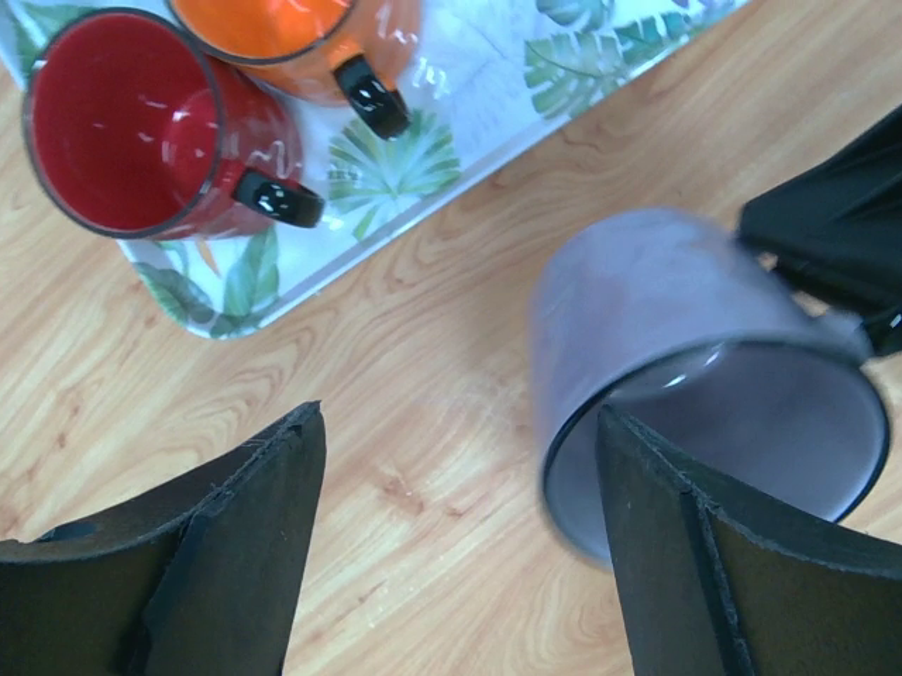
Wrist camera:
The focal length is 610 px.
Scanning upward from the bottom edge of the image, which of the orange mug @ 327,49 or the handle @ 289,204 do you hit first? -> The handle
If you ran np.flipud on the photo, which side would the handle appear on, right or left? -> Left
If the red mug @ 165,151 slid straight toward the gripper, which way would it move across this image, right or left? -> Right
